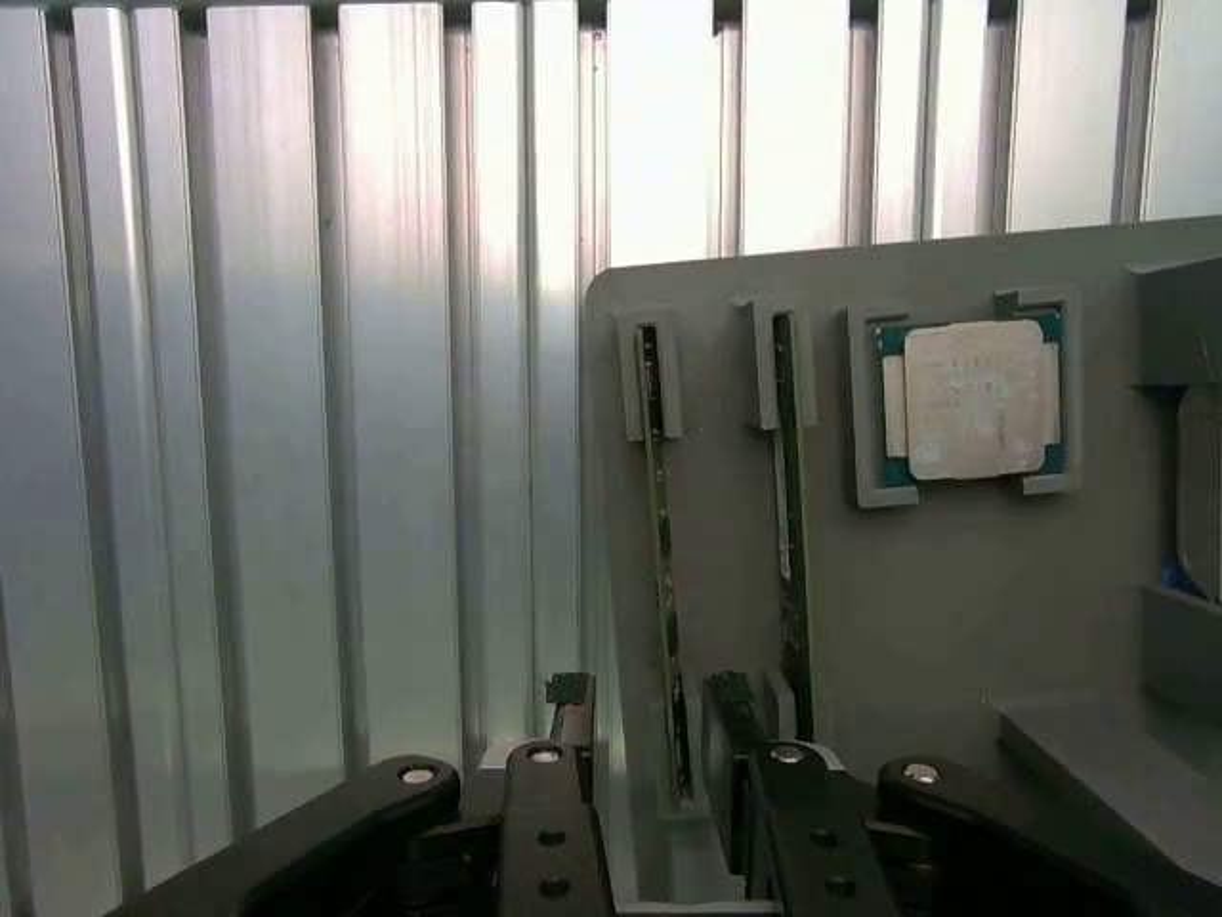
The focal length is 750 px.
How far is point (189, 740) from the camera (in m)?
0.249
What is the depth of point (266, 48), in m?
0.225
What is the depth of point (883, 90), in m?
0.222
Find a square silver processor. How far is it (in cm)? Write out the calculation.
Position in the image: (978, 400)
Opposite edges: (975, 324), (982, 476)
Size in the image = √((982 - 975)² + (476 - 324)²) = 152 px
True size ≈ 4.3 cm
Depth = focal length × true size / size in the image = 750 × 4.3 / 152 = 21.2 cm
